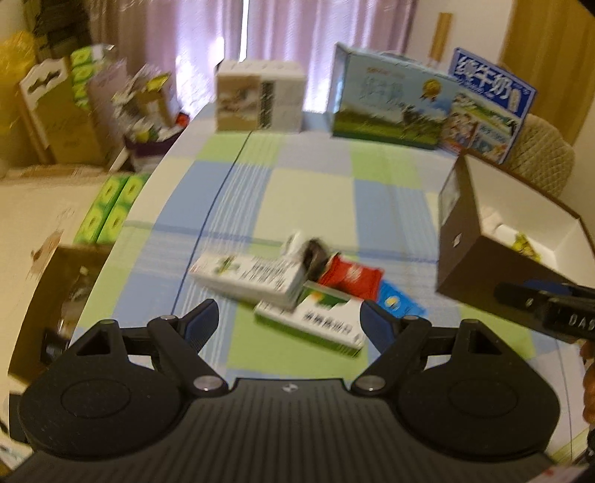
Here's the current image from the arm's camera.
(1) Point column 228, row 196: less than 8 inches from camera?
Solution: No
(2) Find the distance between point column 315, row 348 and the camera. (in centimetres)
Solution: The camera is 28.1 centimetres from point column 315, row 348.
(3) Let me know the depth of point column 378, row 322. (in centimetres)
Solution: About 11.6 centimetres.
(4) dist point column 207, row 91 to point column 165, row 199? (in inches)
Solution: 50.3 inches or so.
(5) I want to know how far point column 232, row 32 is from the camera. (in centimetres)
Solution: 113.4 centimetres from the camera.
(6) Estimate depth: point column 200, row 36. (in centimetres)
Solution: Somewhere near 114.9 centimetres.
